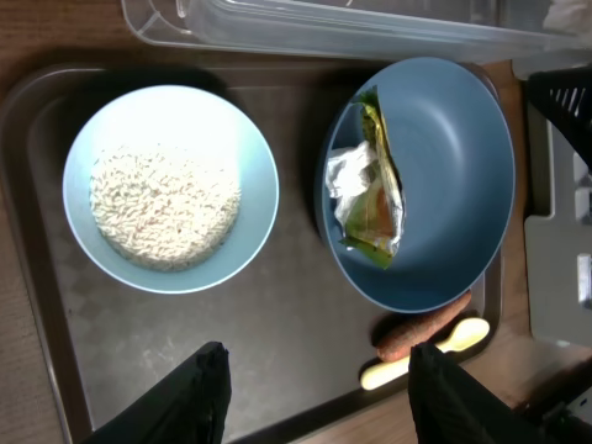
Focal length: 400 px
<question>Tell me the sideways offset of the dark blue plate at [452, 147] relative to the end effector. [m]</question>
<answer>The arm's lateral step to align the jaws with the dark blue plate at [452, 147] is 0.126 m to the right.</answer>
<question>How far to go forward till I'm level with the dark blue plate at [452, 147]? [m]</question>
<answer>Projected onto the approach axis, the distance from the fingertips to the dark blue plate at [452, 147] comes to 0.295 m.</answer>
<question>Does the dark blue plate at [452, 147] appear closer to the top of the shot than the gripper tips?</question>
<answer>Yes.</answer>
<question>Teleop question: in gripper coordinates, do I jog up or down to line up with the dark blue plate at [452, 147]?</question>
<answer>For pointing at the dark blue plate at [452, 147], the required vertical shift in the gripper's frame is down.</answer>
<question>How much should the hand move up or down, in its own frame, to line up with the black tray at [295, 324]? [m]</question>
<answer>The TCP, moving up or down in the gripper's own frame to center on the black tray at [295, 324], needs to go 0.150 m down.</answer>
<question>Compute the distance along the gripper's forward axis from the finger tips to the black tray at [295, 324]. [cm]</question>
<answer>The approach depth from the fingertips to the black tray at [295, 324] is about 19.0 cm.</answer>
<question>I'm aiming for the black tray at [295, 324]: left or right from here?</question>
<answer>To grasp the black tray at [295, 324], the jaws have to slide left.</answer>
